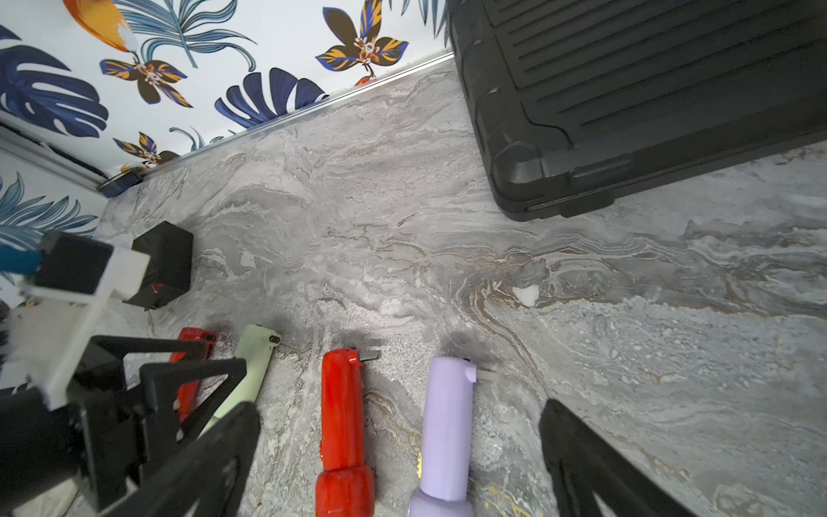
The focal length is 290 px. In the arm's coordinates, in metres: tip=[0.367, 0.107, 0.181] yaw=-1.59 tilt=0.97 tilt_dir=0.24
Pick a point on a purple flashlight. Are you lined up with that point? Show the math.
Purple flashlight: at (437, 499)
Where the gripper would land if lowered straight down: (470, 411)
Gap right in the image ~ -0.025 m
Gap up in the image ~ -0.050 m
Image right, in the arm's axes = (cos(yaw), sin(yaw)) = (cos(-1.59), sin(-1.59)) = (-0.019, -1.000)
Image up, in the arm's axes = (-sin(yaw), cos(yaw)) = (1.000, -0.019)
Move = gap right * image right + gap up * image up = -0.025 * (-0.019, -1.000) + (-0.050) * (1.000, -0.019) = (-0.050, 0.026) m
Target = tip + move = (0.367, 0.107) + (-0.050, 0.026) = (0.317, 0.133) m
Length of the move = sqrt((-0.050)**2 + 0.026**2) = 0.056 m
Lined up (within 0.02 m)? 0.056 >= 0.02, so no
